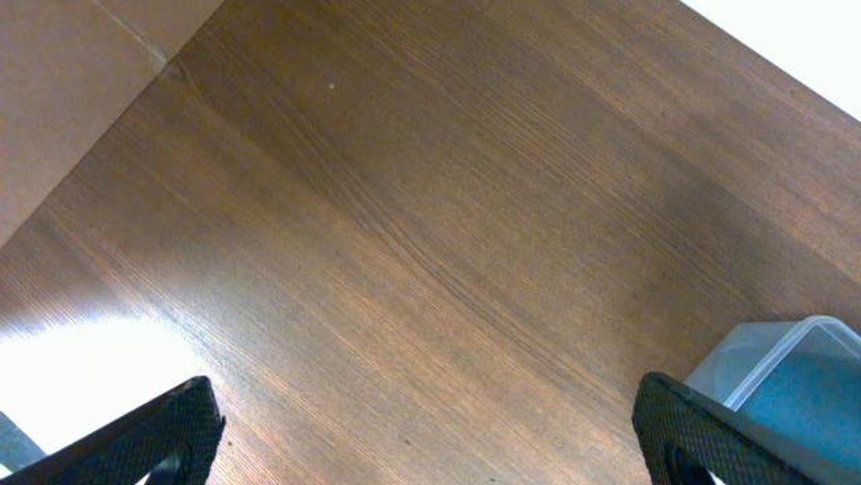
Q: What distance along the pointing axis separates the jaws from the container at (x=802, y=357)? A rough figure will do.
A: Approx. 22 cm
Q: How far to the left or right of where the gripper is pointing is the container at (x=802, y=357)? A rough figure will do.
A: Right by 32 cm
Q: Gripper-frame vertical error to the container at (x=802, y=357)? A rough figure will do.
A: Down by 18 cm
